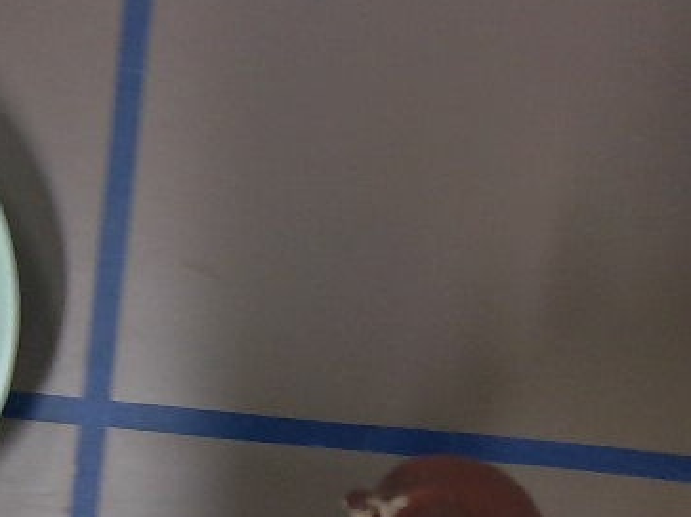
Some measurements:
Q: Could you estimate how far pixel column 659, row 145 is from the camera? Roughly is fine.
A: 13 in.
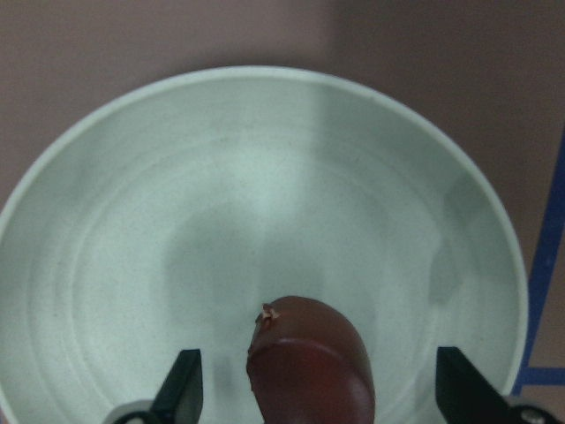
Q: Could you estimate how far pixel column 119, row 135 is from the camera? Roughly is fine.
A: 5 in.
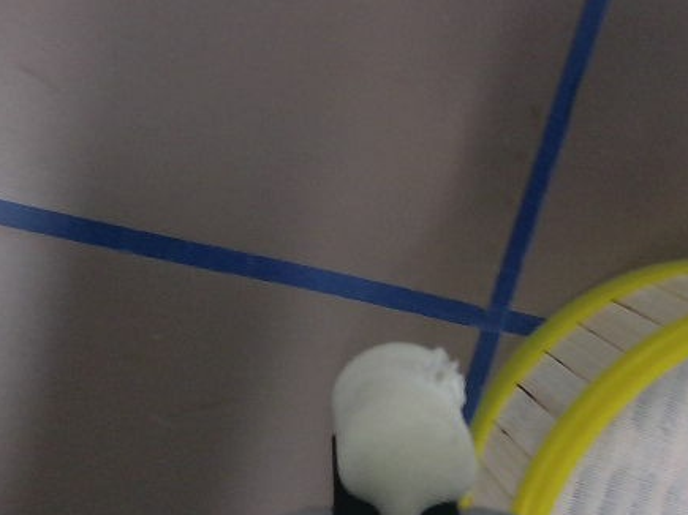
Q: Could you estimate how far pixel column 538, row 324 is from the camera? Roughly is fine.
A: 13 in.
